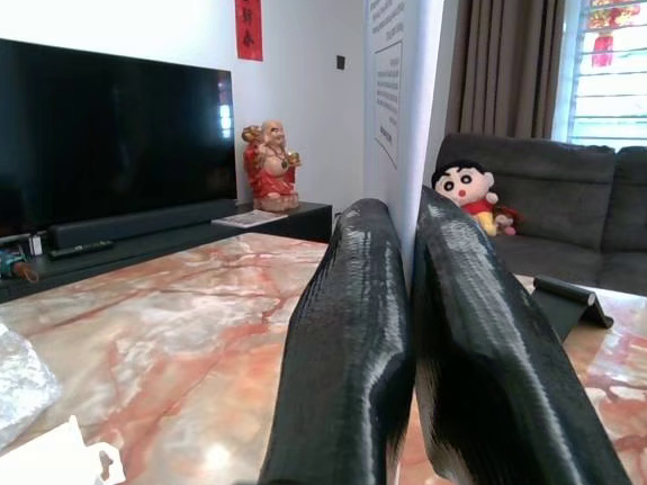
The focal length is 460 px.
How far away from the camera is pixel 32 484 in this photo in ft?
0.98

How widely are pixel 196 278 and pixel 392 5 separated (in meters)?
0.73

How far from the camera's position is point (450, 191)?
213.8 cm

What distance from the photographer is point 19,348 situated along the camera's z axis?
0.40 meters

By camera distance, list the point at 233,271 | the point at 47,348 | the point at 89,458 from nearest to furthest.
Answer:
1. the point at 89,458
2. the point at 47,348
3. the point at 233,271

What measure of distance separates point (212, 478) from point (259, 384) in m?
0.12

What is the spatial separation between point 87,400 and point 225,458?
167 mm

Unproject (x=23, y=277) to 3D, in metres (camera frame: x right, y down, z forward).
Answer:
(-0.813, 0.094, 1.233)

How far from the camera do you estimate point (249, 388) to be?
43.9cm

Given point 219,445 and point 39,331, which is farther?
point 39,331

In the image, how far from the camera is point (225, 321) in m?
0.59

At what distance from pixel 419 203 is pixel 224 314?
56.4cm

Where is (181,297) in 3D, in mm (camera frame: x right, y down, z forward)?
(-210, 81, 675)

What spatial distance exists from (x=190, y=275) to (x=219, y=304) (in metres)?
0.16

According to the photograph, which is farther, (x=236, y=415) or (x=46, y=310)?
(x=46, y=310)

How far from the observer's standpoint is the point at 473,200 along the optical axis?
6.932 ft

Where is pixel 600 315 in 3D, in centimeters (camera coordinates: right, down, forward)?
(33.6, 8.9, 55.3)

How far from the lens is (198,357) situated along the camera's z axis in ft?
1.64

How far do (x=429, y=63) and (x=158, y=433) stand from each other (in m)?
0.39

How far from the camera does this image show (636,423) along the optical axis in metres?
0.39

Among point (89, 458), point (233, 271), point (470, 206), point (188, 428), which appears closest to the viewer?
point (89, 458)

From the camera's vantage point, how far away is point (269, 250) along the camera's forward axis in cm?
92.7

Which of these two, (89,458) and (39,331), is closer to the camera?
(89,458)
